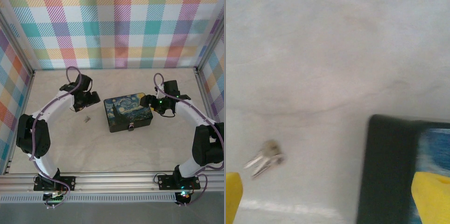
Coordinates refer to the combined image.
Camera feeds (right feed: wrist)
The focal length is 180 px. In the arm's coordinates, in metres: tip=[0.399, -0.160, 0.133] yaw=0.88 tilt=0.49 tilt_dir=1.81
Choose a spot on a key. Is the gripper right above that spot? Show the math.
Key: at (265, 159)
Where the gripper would land: (295, 138)
Gap right in the image ≈ -0.032 m
Gap up in the image ≈ -0.021 m
Image right, in the arm's axes = (cos(yaw), sin(yaw)) = (cos(0.88), sin(0.88)) = (0.637, 0.771)
Image up, in the arm's axes = (-sin(yaw), cos(yaw)) = (-0.771, 0.637)
Move = gap right × image right + gap up × image up = -0.032 × (0.637, 0.771) + (-0.021) × (-0.771, 0.637) = (-0.004, -0.038) m
Goal = tip + move = (0.399, -0.160) + (-0.004, -0.038) = (0.395, -0.198) m
Length of the move = √((-0.004)² + (-0.038)²) = 0.038 m
Lined up (within 0.02 m)? 0.038 ≥ 0.02, so no
